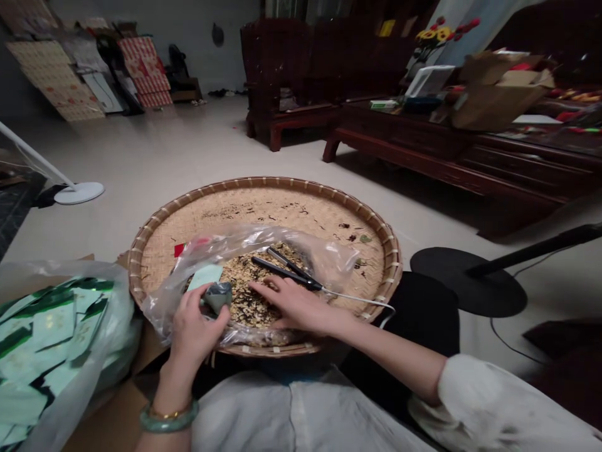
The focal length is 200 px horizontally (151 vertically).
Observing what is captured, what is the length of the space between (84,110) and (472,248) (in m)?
5.499

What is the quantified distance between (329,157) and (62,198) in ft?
7.381

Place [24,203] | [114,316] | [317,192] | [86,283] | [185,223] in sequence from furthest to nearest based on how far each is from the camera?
[24,203] → [317,192] → [185,223] → [86,283] → [114,316]

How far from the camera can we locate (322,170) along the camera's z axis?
189.8 centimetres

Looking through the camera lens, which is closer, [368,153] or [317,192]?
[317,192]

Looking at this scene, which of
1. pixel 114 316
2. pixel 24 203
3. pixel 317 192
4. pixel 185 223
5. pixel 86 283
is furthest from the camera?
pixel 24 203

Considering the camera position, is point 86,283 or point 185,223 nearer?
point 86,283

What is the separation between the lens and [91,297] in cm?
31.0

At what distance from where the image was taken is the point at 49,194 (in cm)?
112.1

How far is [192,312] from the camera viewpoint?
262 millimetres

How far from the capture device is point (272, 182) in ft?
2.413

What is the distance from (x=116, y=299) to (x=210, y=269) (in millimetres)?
187

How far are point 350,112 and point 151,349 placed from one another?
1976mm

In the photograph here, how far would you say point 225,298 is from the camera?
0.303 m

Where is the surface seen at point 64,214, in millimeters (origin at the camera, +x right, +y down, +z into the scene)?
(-1720, -111, 1043)

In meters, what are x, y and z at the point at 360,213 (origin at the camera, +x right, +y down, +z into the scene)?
(0.166, -0.049, 0.650)

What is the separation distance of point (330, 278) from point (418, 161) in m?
1.382

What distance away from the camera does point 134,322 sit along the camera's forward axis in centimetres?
32.9

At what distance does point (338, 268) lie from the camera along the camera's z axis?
14.96 inches

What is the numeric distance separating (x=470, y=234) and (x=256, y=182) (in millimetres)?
1322

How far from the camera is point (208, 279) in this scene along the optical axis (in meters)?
0.392

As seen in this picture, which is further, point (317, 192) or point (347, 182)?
point (347, 182)

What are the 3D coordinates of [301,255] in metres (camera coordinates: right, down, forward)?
(-0.003, 0.094, 0.490)
